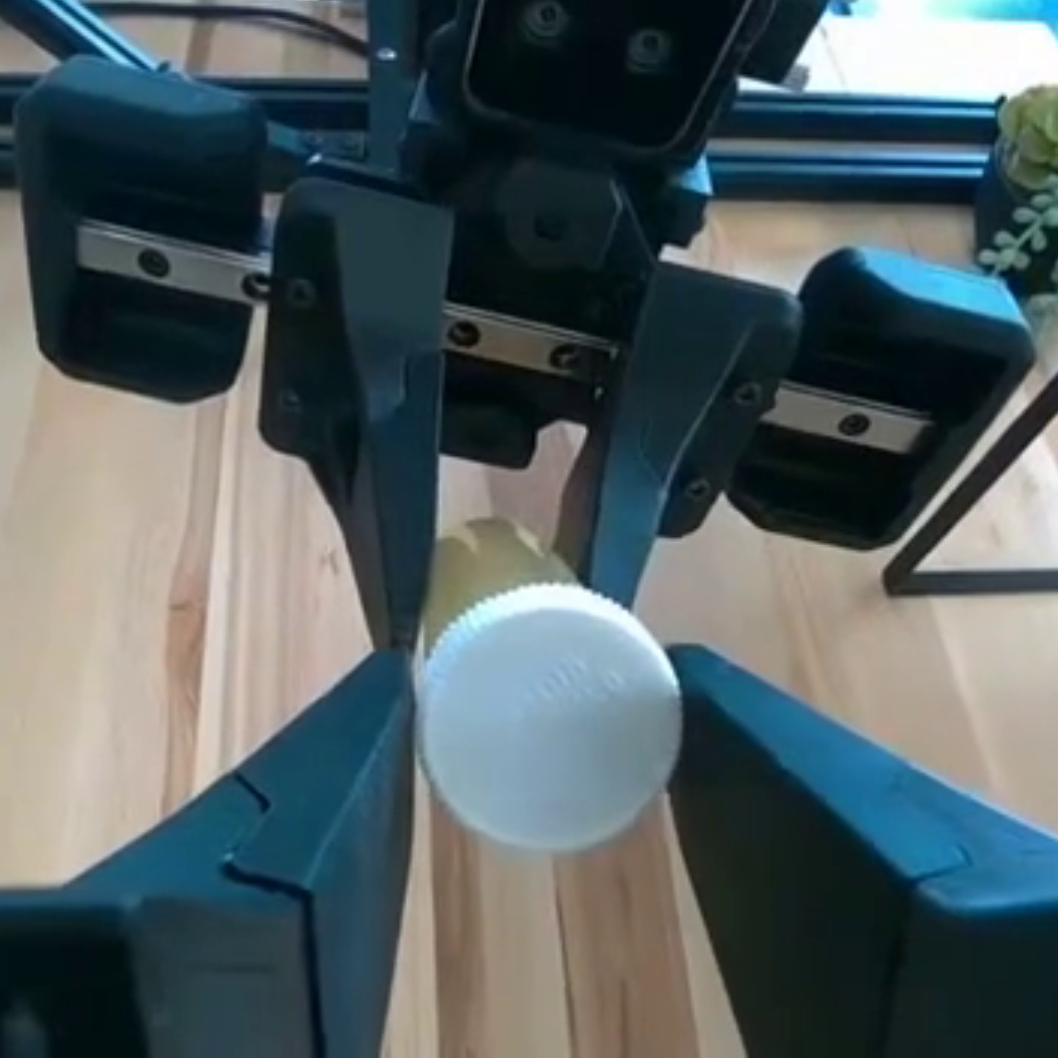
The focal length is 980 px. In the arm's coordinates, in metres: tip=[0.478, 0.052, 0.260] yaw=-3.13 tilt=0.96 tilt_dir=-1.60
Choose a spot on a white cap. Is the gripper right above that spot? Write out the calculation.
White cap: pixel (551, 692)
Spot straight below the gripper: (557, 683)
Gap right in the picture ≈ -0.003 m
Gap up in the picture ≈ -0.007 m
Picture right, in the arm's axes = (cos(yaw), sin(yaw)) = (cos(-3.13), sin(-3.13)) = (-1.000, -0.012)
Picture up, in the arm's axes = (-sin(yaw), cos(yaw)) = (0.012, -1.000)
Move = gap right · picture right + gap up · picture up = -0.003 · (-1.000, -0.012) + (-0.007) · (0.012, -1.000) = (0.003, 0.007) m
Target = tip + move = (0.478, 0.052) + (0.003, 0.007) = (0.481, 0.059) m
Distance to move = √(0.003² + 0.007²) = 0.008 m
Lined up (within 0.02 m)? 0.008 < 0.02, so yes
